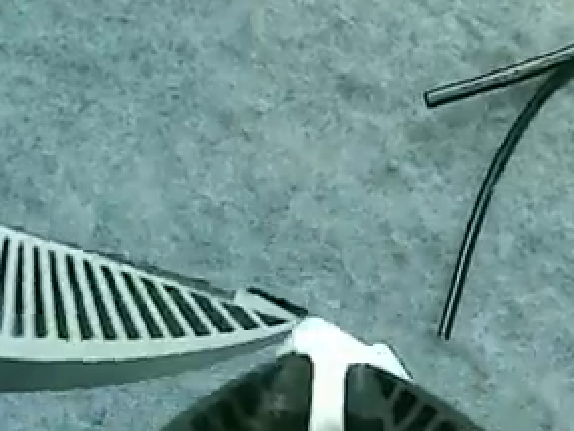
how far apart the spot at pixel column 564, row 172 and the spot at pixel column 45, row 343
Use centimeters. Digits only. -> 18.9
Could you tell me how far apart the spot at pixel column 363, row 45 and the spot at pixel column 107, row 182 really are? Use centimeters. Digits only. -> 9.4
Do you think the spot at pixel column 45, row 343 or the spot at pixel column 363, row 45 is closer to the camera? -> spot at pixel column 45, row 343
depth from camera for the spot at pixel column 343, row 274
Use centimeters. Digits only. -> 29.2
